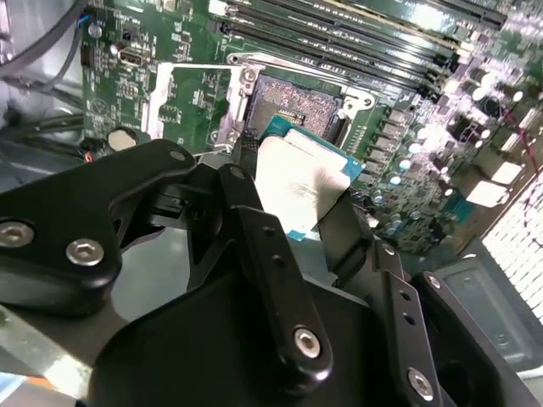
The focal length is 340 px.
Say which is more distant from the camera: the point at (x=254, y=61) or the point at (x=310, y=323). Reply in plain English.
=> The point at (x=254, y=61) is the farther one.
Say which is more distant from the camera: the point at (x=48, y=350) or the point at (x=495, y=48). Reply in plain English.
=> The point at (x=495, y=48) is the farther one.
Say which is more distant from the camera: the point at (x=467, y=178) or the point at (x=309, y=345). Reply in plain English.
=> The point at (x=467, y=178) is the farther one.
How far does the point at (x=428, y=378) lie from the point of view of this shot? Round it. Reply in plain English.
=> Approximately 0.07 meters.
How much is the distance from the point at (x=495, y=48) to the point at (x=309, y=345)? Round it. Reply in plain English.
=> ~0.24 meters
Find the distance between the point at (x=467, y=178) and the point at (x=254, y=61). Round it. Reply in plain English.
=> Approximately 0.17 meters.
